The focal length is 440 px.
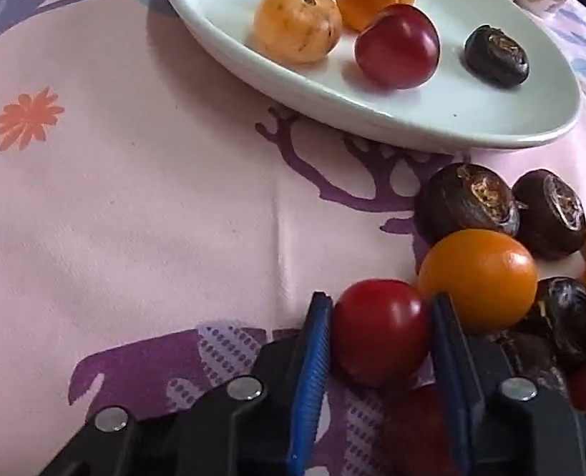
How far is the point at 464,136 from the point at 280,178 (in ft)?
0.227

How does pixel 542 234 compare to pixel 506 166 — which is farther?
pixel 506 166

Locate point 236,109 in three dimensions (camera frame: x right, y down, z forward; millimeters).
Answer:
(-25, -52, 177)

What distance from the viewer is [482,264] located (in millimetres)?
121

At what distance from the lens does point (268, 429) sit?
77 millimetres

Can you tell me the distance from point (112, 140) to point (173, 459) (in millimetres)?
120

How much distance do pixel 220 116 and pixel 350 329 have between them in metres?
0.103

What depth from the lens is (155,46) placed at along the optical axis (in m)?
0.189

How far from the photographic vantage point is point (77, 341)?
4.50 inches

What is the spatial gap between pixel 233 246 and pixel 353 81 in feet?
0.346

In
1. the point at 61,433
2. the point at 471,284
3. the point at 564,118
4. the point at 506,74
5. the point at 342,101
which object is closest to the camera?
the point at 61,433

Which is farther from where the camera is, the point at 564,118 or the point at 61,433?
the point at 564,118

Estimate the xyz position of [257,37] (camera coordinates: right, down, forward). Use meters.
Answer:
(-0.020, -0.095, 0.196)

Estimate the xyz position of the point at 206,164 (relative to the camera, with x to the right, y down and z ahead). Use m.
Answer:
(-0.032, -0.026, 0.158)

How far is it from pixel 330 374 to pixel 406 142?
0.088 metres

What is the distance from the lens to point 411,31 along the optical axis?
173 mm

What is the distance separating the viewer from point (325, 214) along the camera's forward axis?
15.8 centimetres

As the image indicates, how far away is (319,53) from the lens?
0.184 metres

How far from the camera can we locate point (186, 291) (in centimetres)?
13.1

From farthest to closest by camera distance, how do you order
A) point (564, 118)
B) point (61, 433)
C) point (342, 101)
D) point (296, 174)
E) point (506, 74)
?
point (506, 74)
point (564, 118)
point (296, 174)
point (342, 101)
point (61, 433)

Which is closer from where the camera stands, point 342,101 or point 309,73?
point 342,101

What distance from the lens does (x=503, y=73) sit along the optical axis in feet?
0.732
